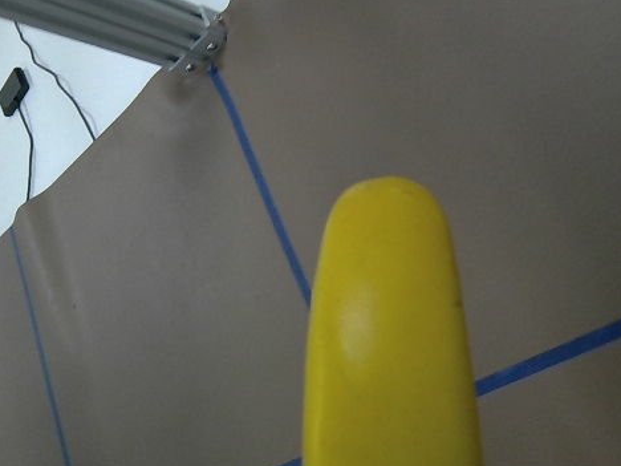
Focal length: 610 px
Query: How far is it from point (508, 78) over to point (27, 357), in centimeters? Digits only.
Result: 65.9
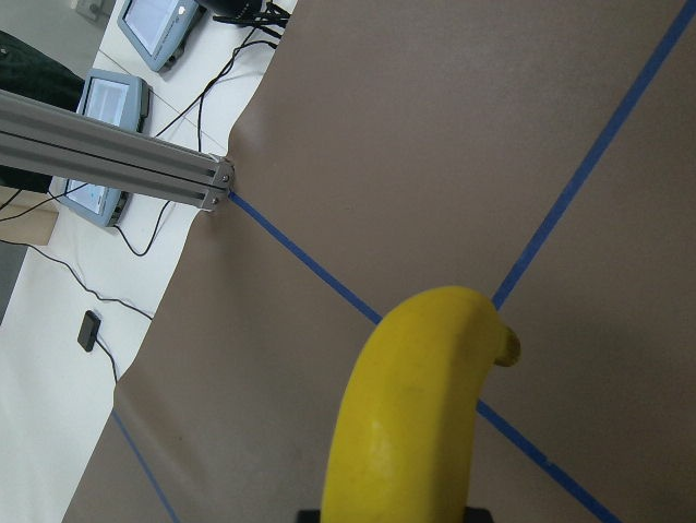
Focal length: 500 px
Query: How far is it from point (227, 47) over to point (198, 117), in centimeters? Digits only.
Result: 12.8
